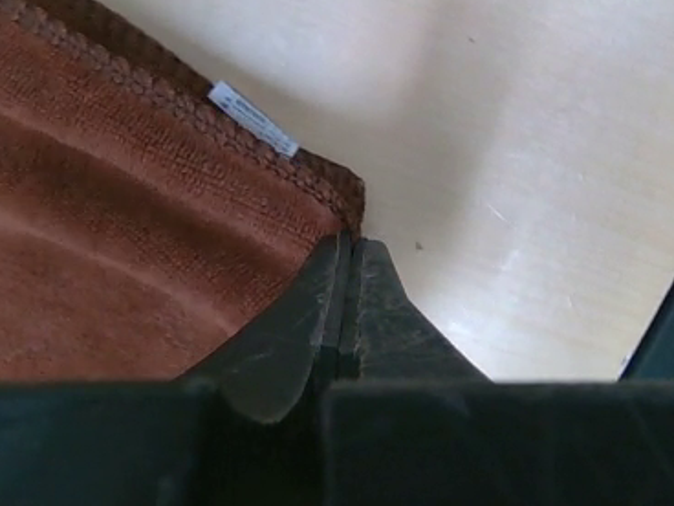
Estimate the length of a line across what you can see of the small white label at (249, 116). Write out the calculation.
Physical size ≈ 2.5 cm
Edge pixels: (211, 87), (295, 152)
Apparent size = √((295 - 211)² + (152 - 87)²) = 106 px
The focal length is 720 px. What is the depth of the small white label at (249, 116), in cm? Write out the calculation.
Distance = focal length × physical size / apparent size = 720 × 2.5 / 106 = 17.0 cm
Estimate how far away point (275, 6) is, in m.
0.164
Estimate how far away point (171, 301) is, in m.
0.175
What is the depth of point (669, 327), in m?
0.179
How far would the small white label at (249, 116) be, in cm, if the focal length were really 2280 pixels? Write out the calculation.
Distance = focal length × physical size / apparent size = 2280 × 2.5 / 106 = 53.8 cm
